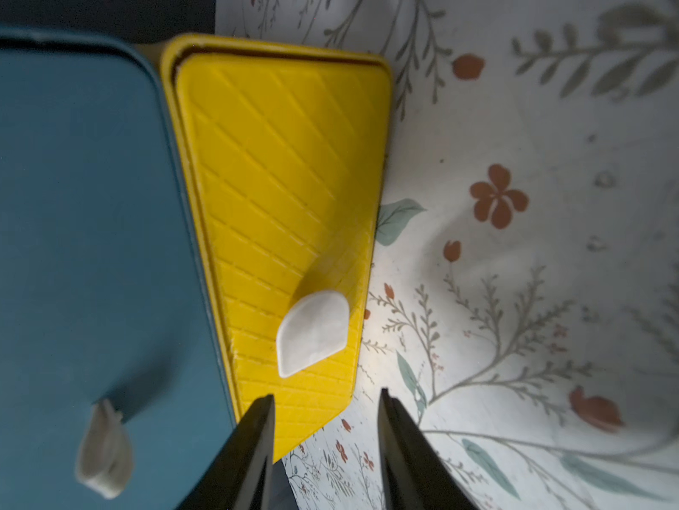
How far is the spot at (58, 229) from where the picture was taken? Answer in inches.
About 2.4 inches.
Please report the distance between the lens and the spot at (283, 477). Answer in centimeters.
About 49.9 centimeters.
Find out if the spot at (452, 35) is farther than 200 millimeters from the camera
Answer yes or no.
No.
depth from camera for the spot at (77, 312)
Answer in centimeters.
About 6.9 centimeters.
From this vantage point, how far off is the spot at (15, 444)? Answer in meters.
About 0.074 meters.
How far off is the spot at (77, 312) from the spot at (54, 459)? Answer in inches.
About 1.9 inches.
